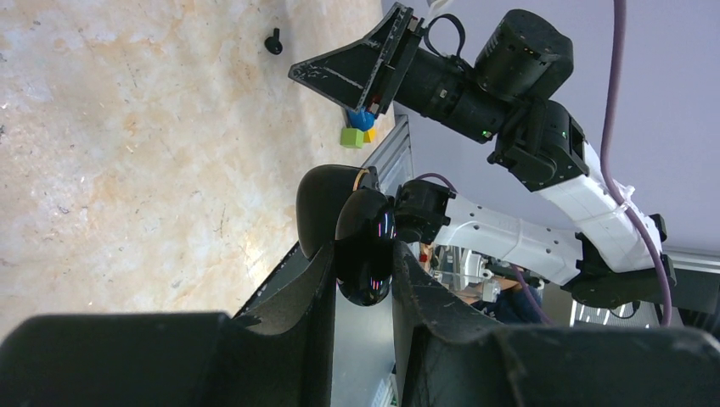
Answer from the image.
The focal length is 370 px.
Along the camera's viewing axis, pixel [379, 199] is 13.6 cm out.
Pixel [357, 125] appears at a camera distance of 55.4 cm.
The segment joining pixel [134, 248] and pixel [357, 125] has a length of 36.0 cm.
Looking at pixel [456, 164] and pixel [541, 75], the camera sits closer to pixel [541, 75].
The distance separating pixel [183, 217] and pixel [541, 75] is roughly 32.4 cm.
